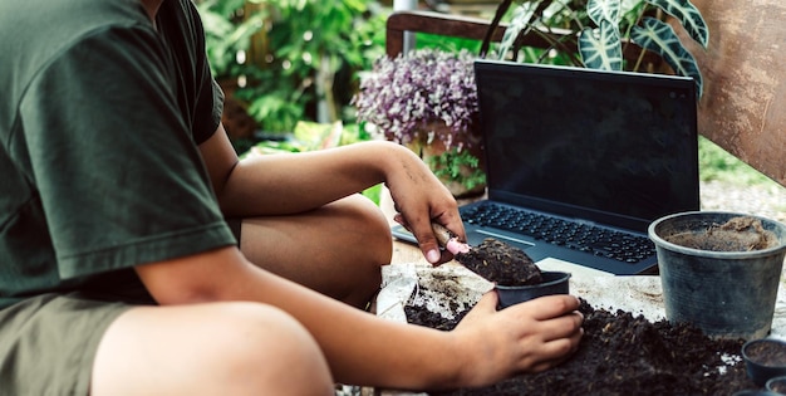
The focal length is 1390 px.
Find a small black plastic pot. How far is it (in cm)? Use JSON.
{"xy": [535, 289], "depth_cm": 154.9}
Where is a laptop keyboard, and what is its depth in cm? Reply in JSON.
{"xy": [561, 231], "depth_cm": 203.2}
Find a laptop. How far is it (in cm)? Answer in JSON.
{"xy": [581, 162], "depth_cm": 206.7}
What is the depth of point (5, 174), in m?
1.387
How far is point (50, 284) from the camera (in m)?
1.423
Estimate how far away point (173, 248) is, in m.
1.317
